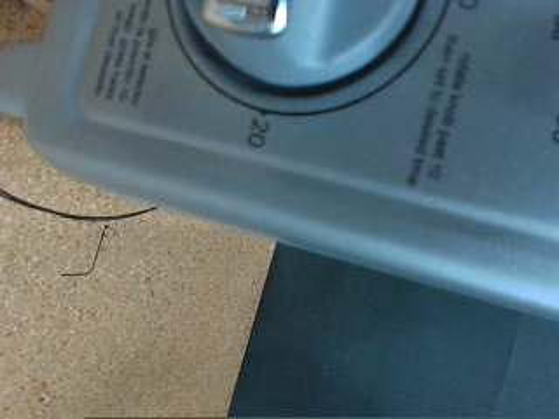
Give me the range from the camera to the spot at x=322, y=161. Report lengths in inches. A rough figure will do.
The depth is 3 in.
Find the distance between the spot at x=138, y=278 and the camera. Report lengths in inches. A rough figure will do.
Roughly 11 in.
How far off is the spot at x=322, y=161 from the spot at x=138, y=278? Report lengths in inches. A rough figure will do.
Around 8 in, point to point.
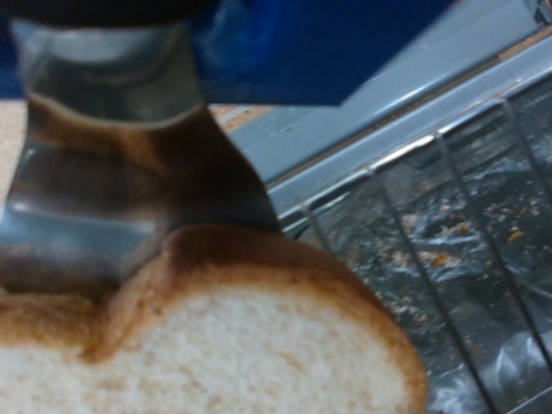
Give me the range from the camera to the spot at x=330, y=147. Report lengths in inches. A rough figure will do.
The depth is 7 in.
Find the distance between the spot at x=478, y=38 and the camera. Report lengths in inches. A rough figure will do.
Roughly 7 in.
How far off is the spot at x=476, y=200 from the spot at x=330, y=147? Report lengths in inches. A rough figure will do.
Around 2 in, point to point.
